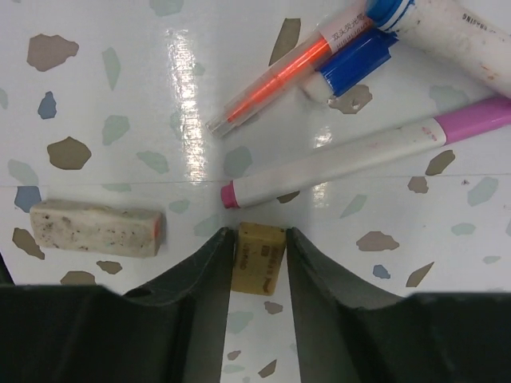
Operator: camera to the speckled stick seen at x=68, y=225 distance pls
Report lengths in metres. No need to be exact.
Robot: ~0.14 metres
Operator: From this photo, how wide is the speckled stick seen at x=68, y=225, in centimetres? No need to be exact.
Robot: ~2 centimetres
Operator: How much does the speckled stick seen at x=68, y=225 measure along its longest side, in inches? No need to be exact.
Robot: ~2 inches
